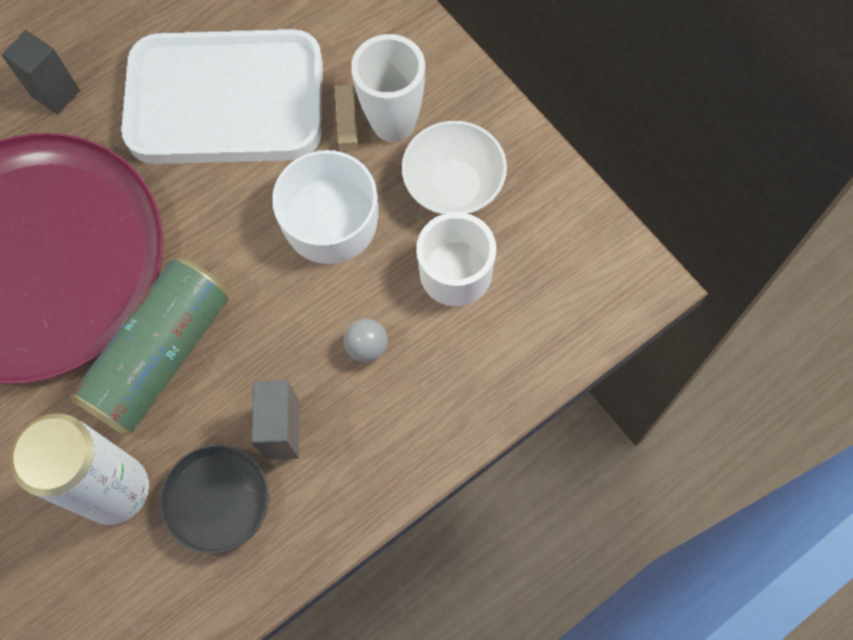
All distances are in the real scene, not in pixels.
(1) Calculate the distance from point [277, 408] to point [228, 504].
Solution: 92 millimetres.
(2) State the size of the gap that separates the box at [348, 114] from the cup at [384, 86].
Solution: 10 millimetres.
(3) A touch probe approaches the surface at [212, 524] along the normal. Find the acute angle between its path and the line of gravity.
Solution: 0 deg.
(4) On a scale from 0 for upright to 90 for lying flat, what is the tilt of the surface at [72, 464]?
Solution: 89 deg.
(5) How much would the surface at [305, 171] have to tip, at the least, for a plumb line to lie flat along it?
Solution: 2 deg.
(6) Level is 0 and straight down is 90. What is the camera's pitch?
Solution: 71 deg.
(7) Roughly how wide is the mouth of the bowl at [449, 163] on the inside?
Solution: 78 millimetres.
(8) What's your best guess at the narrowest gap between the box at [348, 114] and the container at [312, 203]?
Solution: 23 millimetres.
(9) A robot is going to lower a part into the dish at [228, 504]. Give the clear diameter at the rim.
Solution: 77 millimetres.
